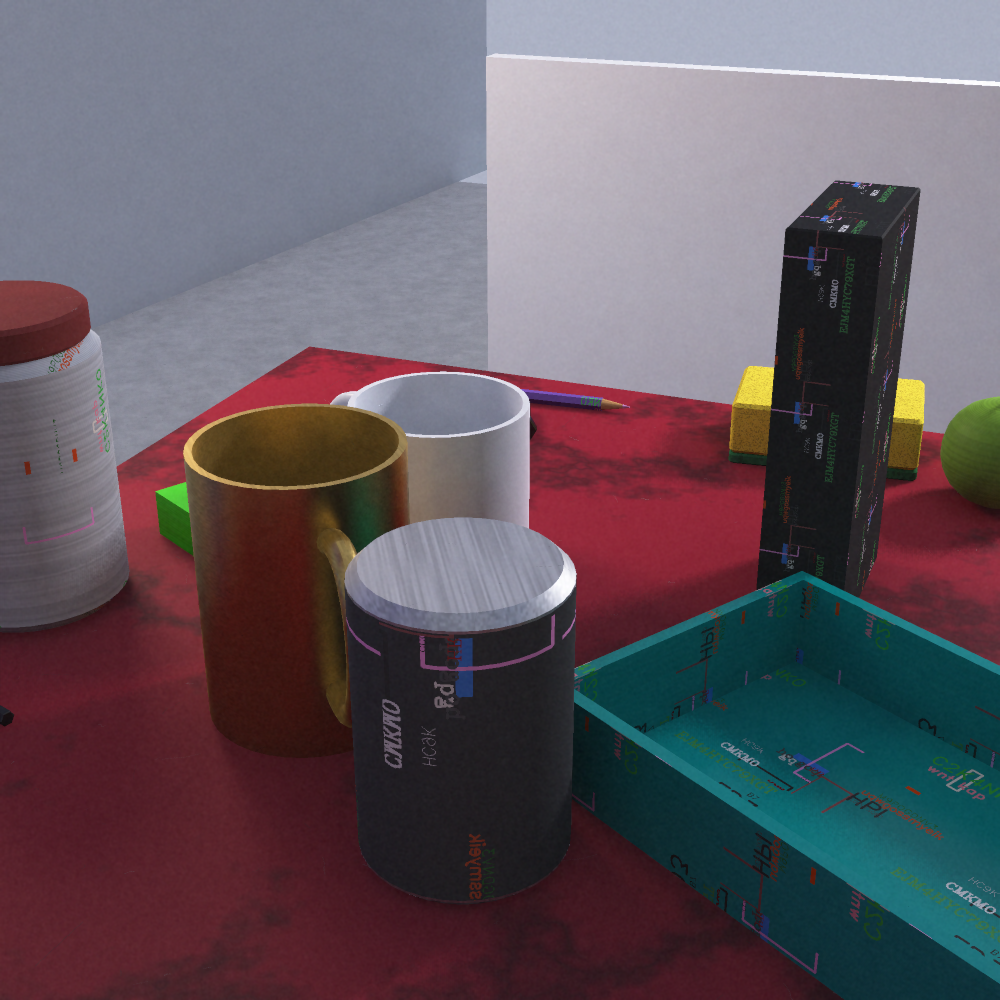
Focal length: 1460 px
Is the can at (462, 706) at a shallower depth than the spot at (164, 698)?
Yes

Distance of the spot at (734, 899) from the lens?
47.2 centimeters

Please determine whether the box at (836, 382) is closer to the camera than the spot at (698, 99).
Yes

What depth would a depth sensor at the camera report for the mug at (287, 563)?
52.2 centimeters

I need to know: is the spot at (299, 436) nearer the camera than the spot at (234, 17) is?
Yes

